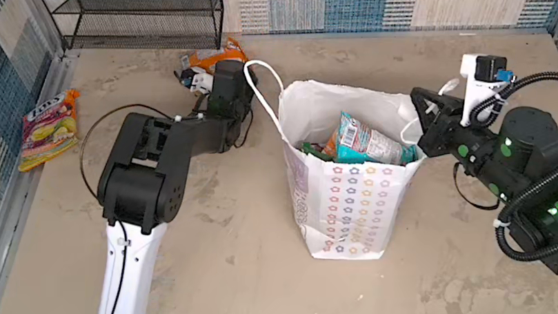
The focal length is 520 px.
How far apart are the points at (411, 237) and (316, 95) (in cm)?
31.8
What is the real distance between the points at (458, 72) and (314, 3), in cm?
59.9
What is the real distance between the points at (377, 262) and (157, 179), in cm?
44.7
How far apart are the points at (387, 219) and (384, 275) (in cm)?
13.9
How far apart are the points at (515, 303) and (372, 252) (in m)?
0.240
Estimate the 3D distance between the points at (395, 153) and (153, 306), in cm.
46.3
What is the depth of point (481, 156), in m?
0.659
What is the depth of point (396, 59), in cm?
120.0
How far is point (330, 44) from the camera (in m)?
1.235
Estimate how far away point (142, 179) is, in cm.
63.8
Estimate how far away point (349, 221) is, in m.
0.812
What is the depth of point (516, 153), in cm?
57.9
